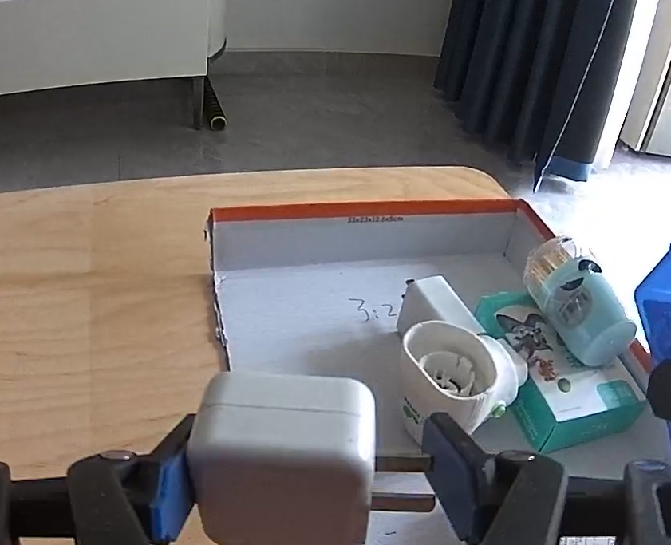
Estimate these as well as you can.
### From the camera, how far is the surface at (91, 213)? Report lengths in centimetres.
Approximately 41.7 cm.

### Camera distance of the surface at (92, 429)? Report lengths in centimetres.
Approximately 27.5 cm.

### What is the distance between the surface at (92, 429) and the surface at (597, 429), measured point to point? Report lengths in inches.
Approximately 10.5 in.

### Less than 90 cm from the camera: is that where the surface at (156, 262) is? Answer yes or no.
Yes.

